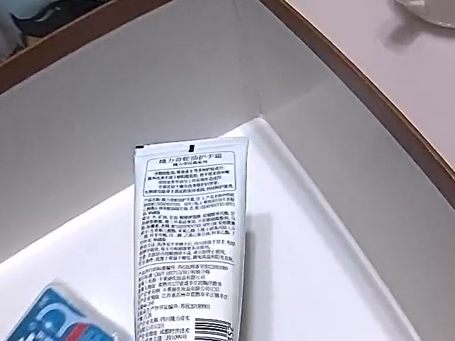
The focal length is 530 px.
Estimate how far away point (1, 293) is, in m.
0.295
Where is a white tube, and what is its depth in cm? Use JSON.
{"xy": [189, 187], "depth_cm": 16.9}
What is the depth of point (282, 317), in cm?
24.9
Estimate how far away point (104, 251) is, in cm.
29.0
